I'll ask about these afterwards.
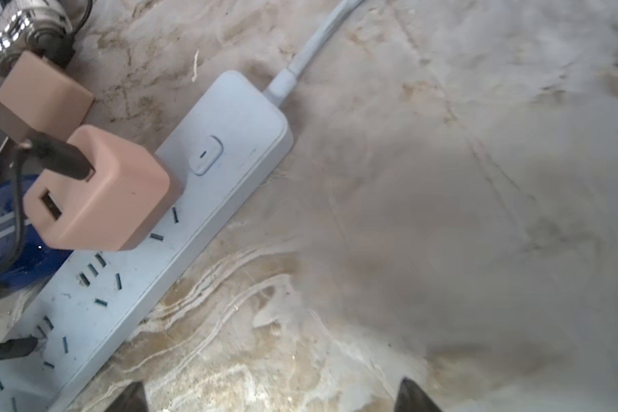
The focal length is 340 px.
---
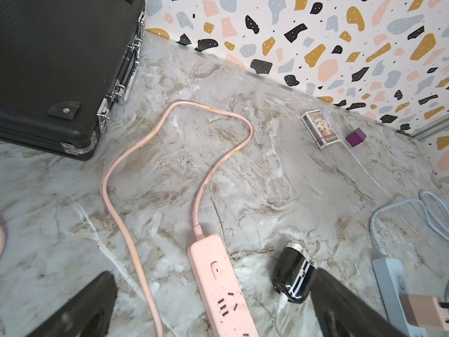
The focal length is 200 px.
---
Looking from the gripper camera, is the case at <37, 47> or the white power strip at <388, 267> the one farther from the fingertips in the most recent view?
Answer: white power strip
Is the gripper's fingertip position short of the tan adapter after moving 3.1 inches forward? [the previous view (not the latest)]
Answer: Yes.
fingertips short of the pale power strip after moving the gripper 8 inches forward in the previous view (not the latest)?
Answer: No.
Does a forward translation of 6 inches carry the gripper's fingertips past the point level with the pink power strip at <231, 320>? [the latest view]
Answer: Yes.
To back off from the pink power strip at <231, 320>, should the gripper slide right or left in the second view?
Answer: left
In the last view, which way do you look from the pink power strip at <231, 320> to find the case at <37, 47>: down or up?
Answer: up
